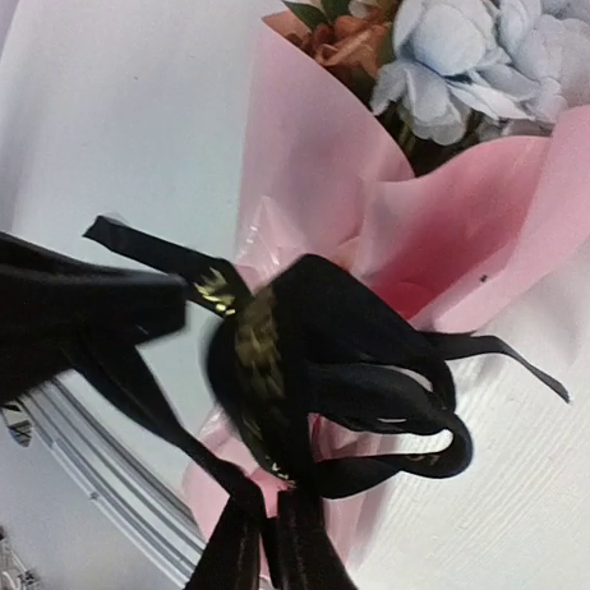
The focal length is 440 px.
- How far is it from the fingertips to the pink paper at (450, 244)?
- 12.0 centimeters
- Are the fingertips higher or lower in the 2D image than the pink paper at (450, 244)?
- lower
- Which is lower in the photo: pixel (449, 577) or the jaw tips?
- pixel (449, 577)
